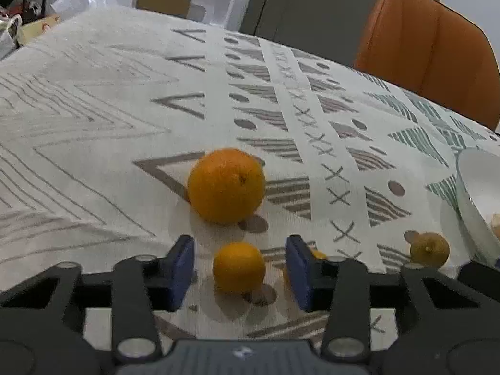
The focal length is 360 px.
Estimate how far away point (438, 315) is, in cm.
6.4
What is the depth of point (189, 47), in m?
0.379
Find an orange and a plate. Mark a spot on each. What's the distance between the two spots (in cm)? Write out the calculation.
Orange: at (225, 183), depth ≈ 18.4 cm
Plate: at (489, 185), depth ≈ 31.8 cm
Offset in the image plane ≈ 27.6 cm
Depth offset = 31.8 − 18.4 = 13.4 cm
Total distance = √(offset in the image plane² + depth offset²) = √(27.6² + 13.4²) = 30.7 cm
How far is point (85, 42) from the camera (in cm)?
32.6
